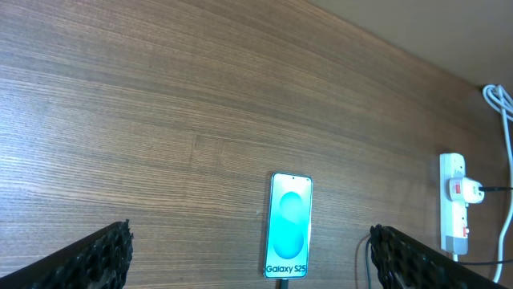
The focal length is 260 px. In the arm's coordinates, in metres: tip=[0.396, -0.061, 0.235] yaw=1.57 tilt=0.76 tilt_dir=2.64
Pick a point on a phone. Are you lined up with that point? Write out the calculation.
Phone: at (287, 249)
Where the gripper would land if lowered vertically: (171, 206)
Offset right in the image ≈ 0.162 m
Offset up in the image ≈ -0.061 m
Image right, in the arm's axes = (cos(yaw), sin(yaw)) = (cos(1.57), sin(1.57)) = (0.001, 1.000)
Image up, in the arm's axes = (-sin(yaw), cos(yaw)) = (-1.000, 0.001)
Move = offset right × image right + offset up × image up = 0.162 × (0.001, 1.000) + (-0.061) × (-1.000, 0.001) = (0.061, 0.162) m
New position = tip + move = (0.396, -0.061) + (0.061, 0.162) = (0.457, 0.101) m
Distance to move = √(0.061² + 0.162²) = 0.173 m
Lined up (within 0.02 m)? 0.173 ≥ 0.02, so no
